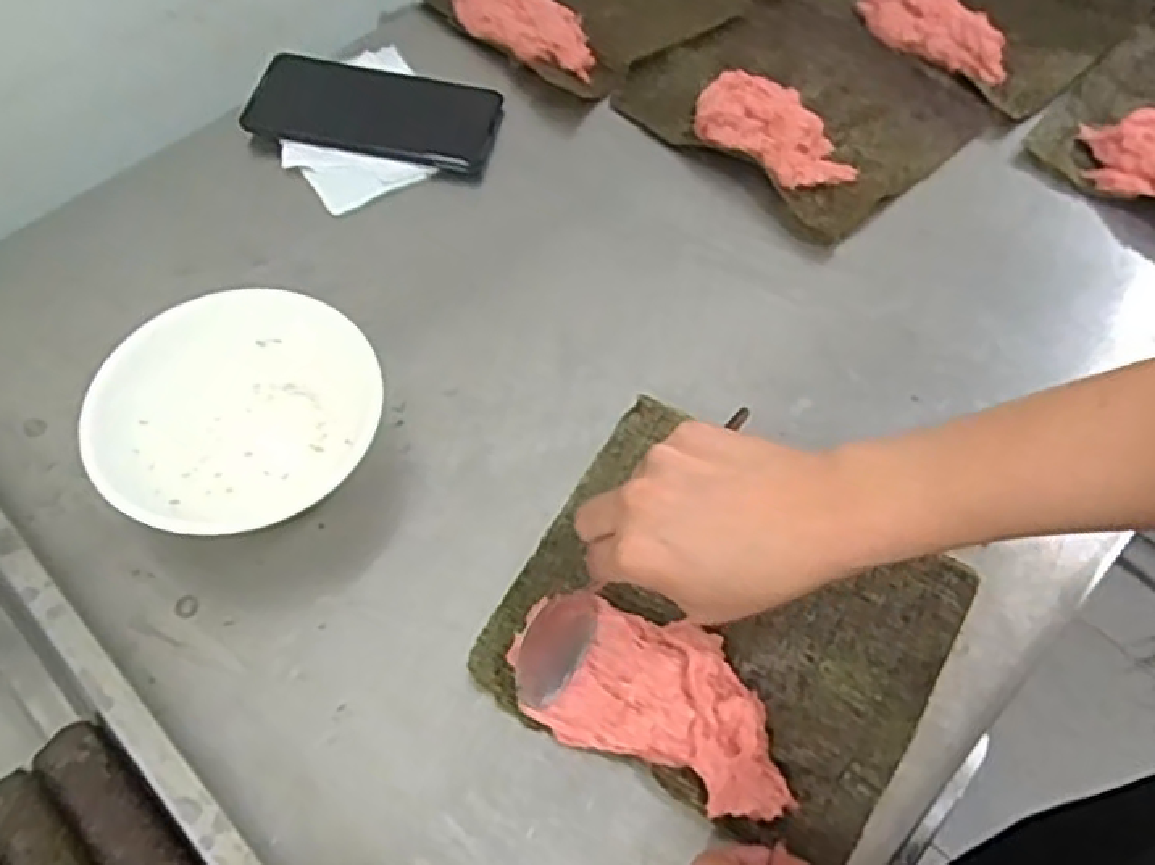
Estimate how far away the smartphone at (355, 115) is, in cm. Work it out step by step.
Edge pixels: (252, 91), (496, 138)
True size across the view ≈ 17.0 cm
Size in pixels = √((496 − 252)² + (138 − 91)²) = 248 px
Focal length ≈ 950 px
Distance = focal length × true size ÷ size in pixels = 950 × 17.0 ÷ 248 = 65.1 cm
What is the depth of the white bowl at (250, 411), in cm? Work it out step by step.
Edge pixels: (79, 409), (383, 407)
True size across the view ≈ 16.1 cm
Size in pixels = √((383 − 79)² + (409 − 407)²) = 304 px
Distance = focal length × true size ÷ size in pixels = 950 × 16.1 ÷ 304 = 50.3 cm
